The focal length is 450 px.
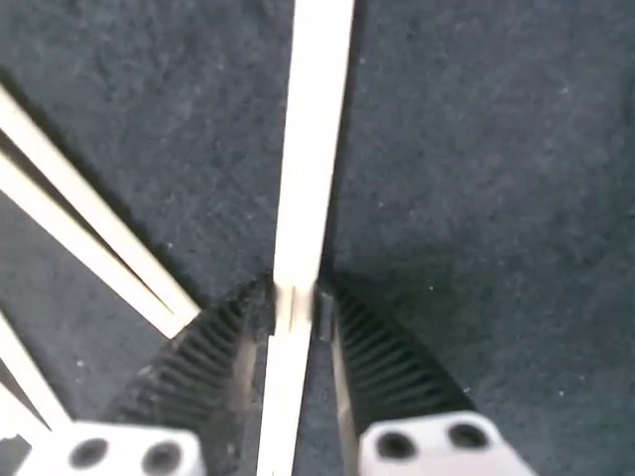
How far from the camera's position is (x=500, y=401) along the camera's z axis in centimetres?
12.6

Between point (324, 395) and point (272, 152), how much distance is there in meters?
0.073

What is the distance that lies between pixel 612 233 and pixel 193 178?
0.092m

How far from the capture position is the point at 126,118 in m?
0.092

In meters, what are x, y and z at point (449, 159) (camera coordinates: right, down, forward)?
(0.028, -0.015, 0.092)

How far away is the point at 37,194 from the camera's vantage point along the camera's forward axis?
103mm

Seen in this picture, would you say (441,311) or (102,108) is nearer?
(102,108)

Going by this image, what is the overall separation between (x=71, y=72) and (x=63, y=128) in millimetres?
12

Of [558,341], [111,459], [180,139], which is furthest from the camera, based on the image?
[558,341]

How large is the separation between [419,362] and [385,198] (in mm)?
35

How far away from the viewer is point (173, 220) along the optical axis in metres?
0.103

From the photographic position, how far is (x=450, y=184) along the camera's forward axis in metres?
0.095

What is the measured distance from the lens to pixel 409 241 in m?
0.102

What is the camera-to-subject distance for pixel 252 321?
107 millimetres

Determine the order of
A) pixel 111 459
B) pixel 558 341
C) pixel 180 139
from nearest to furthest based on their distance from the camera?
1. pixel 111 459
2. pixel 180 139
3. pixel 558 341

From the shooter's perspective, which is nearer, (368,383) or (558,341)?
(368,383)

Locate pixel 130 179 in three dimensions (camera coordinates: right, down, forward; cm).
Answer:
(-4.0, -1.1, 9.9)

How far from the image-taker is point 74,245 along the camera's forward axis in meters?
0.109

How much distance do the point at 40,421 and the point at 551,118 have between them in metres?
0.164

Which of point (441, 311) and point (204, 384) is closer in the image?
point (204, 384)

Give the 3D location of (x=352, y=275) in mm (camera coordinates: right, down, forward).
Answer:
(10, 11, 108)

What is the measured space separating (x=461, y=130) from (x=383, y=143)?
0.61 inches

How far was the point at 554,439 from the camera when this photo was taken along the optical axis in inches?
5.22
